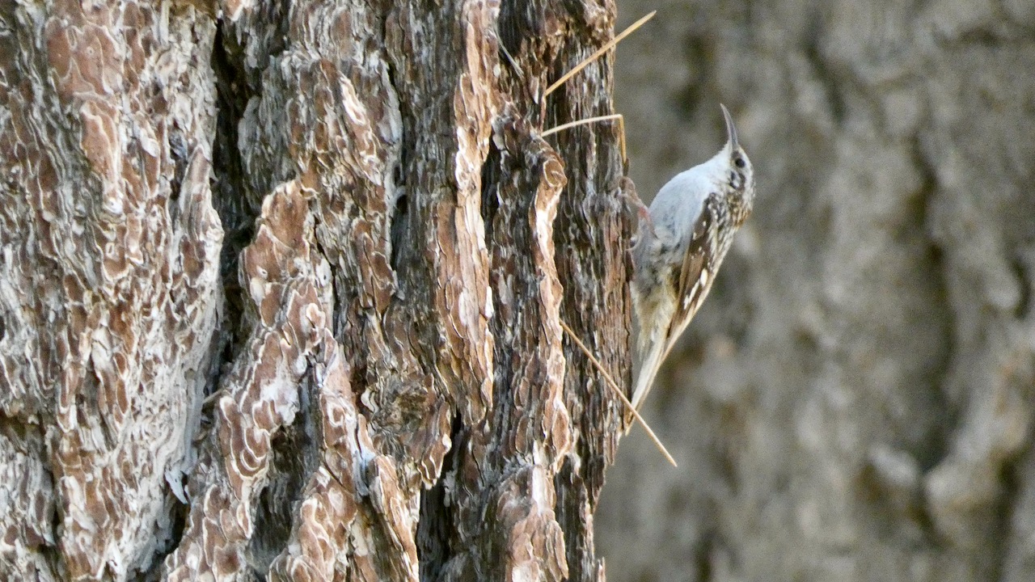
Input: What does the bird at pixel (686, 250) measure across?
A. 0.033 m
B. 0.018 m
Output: A. 0.033 m
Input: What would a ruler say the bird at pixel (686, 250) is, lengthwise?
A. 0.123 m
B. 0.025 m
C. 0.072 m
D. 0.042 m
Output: A. 0.123 m
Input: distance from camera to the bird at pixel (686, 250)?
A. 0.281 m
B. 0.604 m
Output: B. 0.604 m
